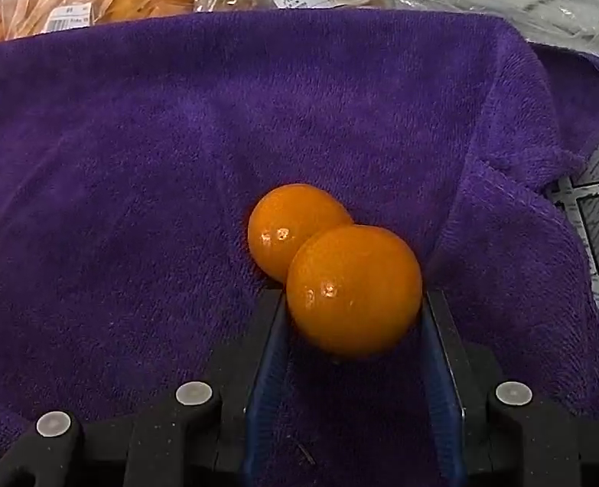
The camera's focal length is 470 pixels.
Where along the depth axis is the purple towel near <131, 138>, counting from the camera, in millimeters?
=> 210 millimeters
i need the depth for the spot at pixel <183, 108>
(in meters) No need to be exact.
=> 0.22 meters
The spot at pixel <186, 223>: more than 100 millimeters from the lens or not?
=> Yes
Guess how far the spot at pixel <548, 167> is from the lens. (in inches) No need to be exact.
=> 5 inches
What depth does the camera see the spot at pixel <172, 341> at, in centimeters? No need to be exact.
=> 14 centimeters
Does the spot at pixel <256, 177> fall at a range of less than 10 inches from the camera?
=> Yes
